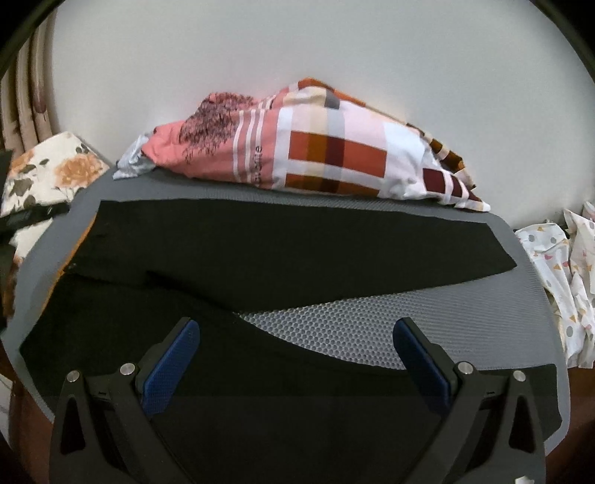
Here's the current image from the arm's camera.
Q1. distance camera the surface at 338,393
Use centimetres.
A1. Approximately 17.8 cm.

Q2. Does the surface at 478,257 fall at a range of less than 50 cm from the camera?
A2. yes

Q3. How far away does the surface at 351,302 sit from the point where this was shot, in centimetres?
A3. It's roughly 25.9 cm from the lens.

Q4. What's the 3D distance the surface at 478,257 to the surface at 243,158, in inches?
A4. About 18.1 in.

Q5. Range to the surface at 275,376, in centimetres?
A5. It's 19.0 cm away.

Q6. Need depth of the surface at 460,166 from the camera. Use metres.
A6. 0.448 m or so.

